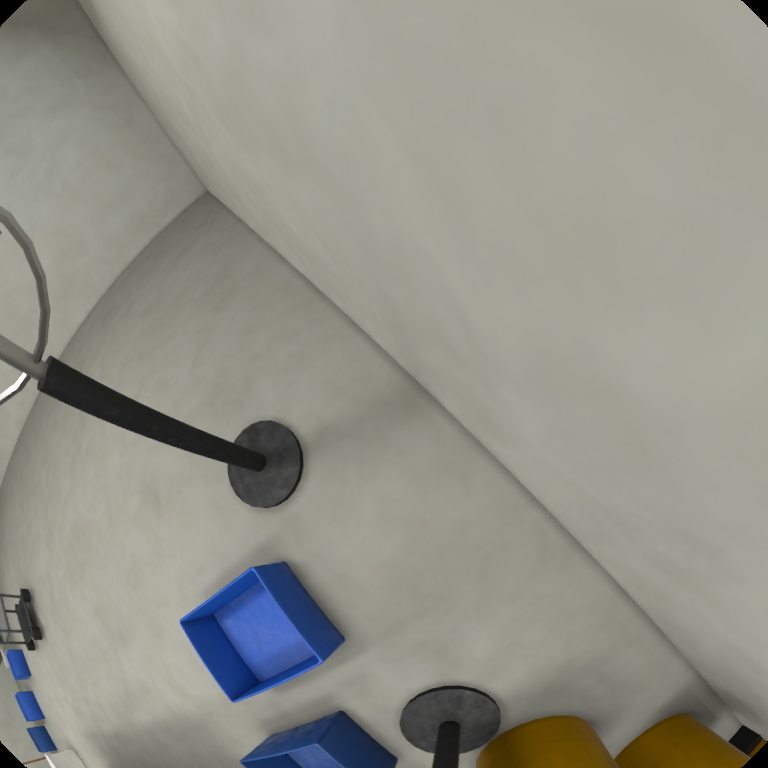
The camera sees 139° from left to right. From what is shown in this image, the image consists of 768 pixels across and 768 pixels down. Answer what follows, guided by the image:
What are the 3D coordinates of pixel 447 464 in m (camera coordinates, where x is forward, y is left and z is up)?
(1.081, -0.225, -0.285)

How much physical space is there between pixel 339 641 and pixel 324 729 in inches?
15.45

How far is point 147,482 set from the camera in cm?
134.9

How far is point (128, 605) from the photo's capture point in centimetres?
107.7

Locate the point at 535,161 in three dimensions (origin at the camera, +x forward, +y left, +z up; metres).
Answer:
(0.187, -0.120, 0.177)

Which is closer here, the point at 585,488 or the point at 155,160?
the point at 585,488

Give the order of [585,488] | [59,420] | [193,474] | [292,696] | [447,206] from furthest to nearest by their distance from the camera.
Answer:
1. [59,420]
2. [193,474]
3. [292,696]
4. [585,488]
5. [447,206]

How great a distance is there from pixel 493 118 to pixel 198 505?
162.2 cm

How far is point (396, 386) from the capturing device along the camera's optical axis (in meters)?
1.241

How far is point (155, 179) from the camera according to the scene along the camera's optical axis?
212.1cm

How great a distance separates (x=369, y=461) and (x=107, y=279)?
139.79 inches

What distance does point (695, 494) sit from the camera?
0.243m

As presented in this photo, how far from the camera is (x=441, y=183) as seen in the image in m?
0.299

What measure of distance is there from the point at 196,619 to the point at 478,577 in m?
1.149

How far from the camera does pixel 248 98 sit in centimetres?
42.3

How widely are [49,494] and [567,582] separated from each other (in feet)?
12.420

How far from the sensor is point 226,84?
0.420 metres

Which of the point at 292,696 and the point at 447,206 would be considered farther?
the point at 292,696

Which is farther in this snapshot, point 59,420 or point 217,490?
point 59,420

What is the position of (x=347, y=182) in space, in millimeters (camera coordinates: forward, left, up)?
(459, 62, 341)

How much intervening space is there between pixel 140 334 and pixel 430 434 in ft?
7.219

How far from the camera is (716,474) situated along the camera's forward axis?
0.197m

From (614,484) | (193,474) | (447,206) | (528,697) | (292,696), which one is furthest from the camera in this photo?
(193,474)
